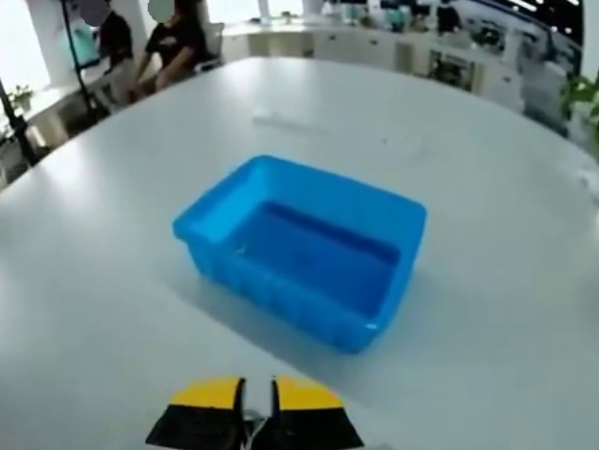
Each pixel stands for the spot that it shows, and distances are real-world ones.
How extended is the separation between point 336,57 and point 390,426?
2.58 m

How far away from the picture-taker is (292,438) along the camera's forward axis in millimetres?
60

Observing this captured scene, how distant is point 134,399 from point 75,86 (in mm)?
2335

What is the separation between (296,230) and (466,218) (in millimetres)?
199

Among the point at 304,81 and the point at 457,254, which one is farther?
the point at 304,81

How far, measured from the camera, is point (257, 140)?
419mm

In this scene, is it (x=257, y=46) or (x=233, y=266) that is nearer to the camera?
(x=233, y=266)

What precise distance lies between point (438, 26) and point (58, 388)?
5058mm

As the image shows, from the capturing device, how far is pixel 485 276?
9.06 inches

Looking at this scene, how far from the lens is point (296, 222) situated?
10.99 inches

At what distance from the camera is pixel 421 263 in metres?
0.24

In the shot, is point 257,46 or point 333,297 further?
point 257,46

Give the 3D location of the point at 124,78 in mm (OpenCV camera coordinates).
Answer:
(-1242, -1120, 1610)

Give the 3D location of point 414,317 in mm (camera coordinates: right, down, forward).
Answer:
(93, 71, 204)

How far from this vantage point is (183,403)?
7.0 cm

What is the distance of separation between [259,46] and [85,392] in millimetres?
3138

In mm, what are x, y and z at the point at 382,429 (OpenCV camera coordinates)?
(59, 128, 143)

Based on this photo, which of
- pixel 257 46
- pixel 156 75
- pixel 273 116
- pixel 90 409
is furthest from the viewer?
pixel 257 46

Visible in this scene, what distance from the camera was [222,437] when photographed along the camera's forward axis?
5.7 centimetres

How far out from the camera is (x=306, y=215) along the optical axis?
28.1 centimetres

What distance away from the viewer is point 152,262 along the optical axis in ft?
0.80

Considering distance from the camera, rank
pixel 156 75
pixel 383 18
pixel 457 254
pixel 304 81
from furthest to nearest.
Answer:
pixel 383 18 > pixel 156 75 > pixel 304 81 > pixel 457 254

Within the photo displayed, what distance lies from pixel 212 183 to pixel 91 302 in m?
0.20
